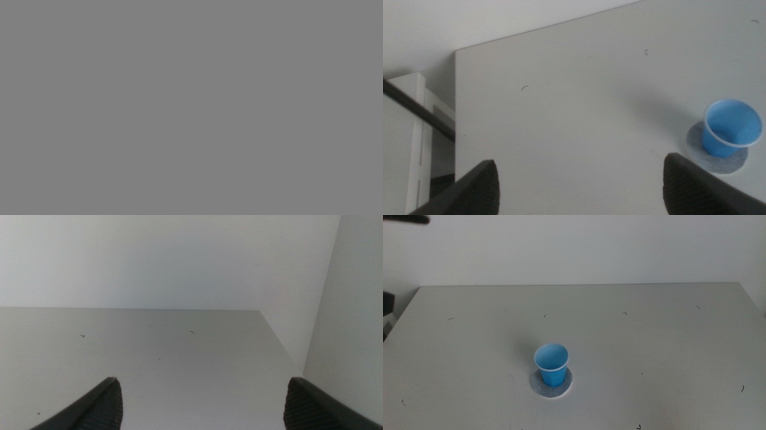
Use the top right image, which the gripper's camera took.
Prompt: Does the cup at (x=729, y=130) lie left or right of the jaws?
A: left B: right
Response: B: right

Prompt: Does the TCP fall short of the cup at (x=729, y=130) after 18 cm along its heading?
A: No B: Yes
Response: B: Yes

